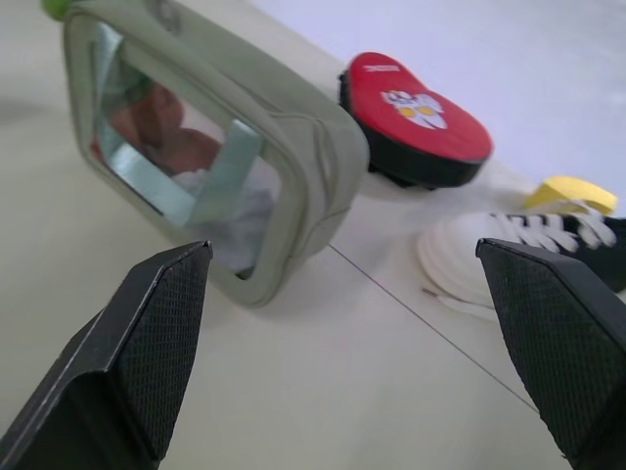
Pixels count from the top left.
Guess how far point (492, 283) is from the lens.
Answer:
Around 9.7 centimeters.
Can you estimate how far point (492, 283) is from point (583, 282)?
Answer:
Around 2.7 centimeters.
Are the camera and point (286, 264) separated by more than 10 centimeters? Answer yes or no.
Answer:
Yes.
Please compute the straight-line distance between point (440, 324) and point (218, 79).
Answer:
Around 28.8 centimeters.
Under 11 centimeters from the camera, point (218, 79)? Answer yes or no.
Answer:
No.
